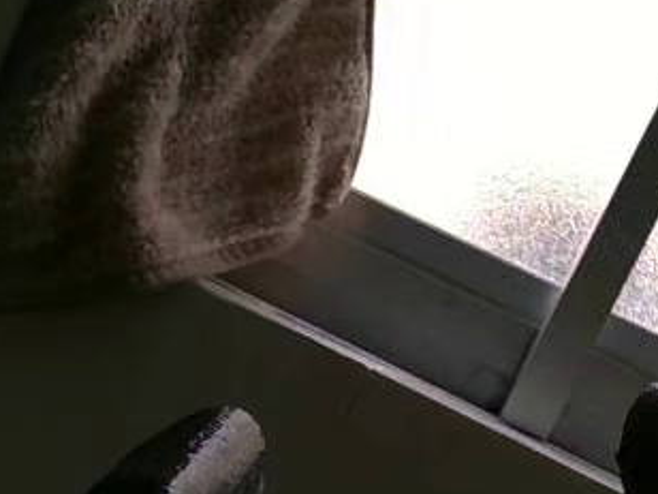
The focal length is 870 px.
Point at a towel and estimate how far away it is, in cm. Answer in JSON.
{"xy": [182, 122], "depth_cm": 28.3}
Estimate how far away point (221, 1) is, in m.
0.289
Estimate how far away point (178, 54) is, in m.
0.280
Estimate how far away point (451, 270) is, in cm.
35.5
